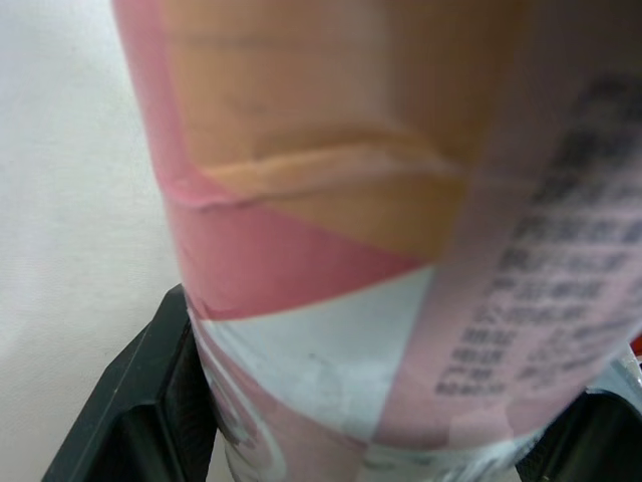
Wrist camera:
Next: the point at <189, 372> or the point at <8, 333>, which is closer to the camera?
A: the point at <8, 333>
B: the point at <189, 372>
B
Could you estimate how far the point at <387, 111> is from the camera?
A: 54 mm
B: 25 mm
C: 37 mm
C
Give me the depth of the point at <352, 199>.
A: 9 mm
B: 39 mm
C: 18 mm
B
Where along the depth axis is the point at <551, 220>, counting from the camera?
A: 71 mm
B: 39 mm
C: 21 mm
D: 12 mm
B
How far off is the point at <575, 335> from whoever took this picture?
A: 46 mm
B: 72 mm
A
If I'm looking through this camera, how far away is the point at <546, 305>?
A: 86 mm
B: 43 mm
B
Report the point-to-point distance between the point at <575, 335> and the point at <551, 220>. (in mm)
17 mm
